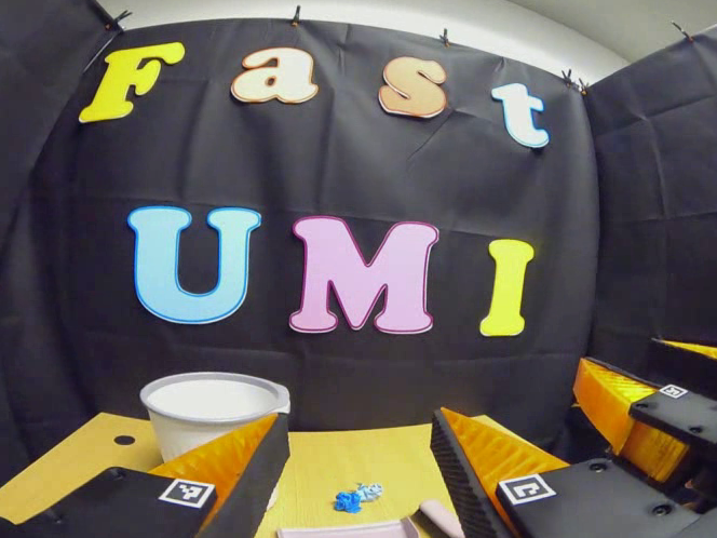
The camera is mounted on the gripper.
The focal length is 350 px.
Estimate the real-world distance between point (x=181, y=72) and point (x=202, y=335). I need it in m. Round it. -> 0.69 meters
Report the point-to-point distance between point (x=285, y=355) and point (x=477, y=92). I need it in m. Round it. -> 0.88 meters
How far does the camera sit from point (x=612, y=239)? I need it in m. Round it. -> 0.73 meters
